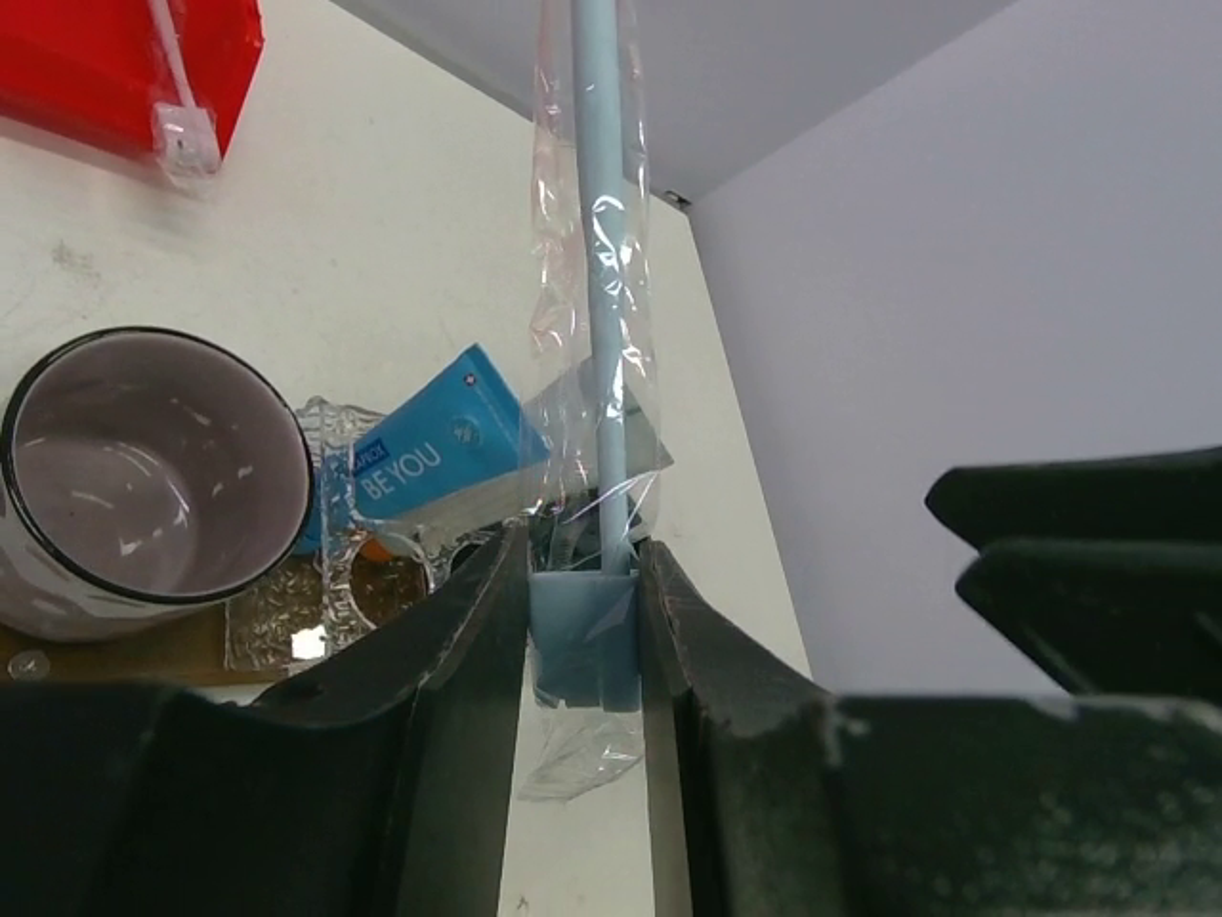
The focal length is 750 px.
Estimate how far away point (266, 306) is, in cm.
40.2
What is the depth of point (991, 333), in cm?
69.7
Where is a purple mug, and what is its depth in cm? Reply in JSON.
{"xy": [159, 472], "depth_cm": 29.6}
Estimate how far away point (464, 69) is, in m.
0.649
